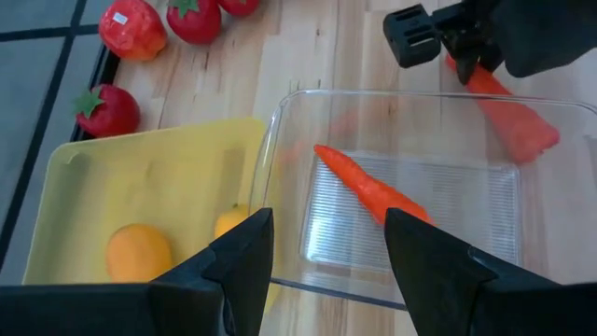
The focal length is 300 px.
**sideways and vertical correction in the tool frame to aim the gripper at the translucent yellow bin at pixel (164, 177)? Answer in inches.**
7.1 left; 3.2 down

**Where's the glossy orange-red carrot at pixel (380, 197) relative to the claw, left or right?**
right

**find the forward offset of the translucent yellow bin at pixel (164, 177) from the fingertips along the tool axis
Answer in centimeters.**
25.2

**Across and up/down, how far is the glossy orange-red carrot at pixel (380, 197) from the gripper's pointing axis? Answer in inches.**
2.5 right; 2.5 down

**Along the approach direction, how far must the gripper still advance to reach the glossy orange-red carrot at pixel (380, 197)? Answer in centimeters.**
16.1

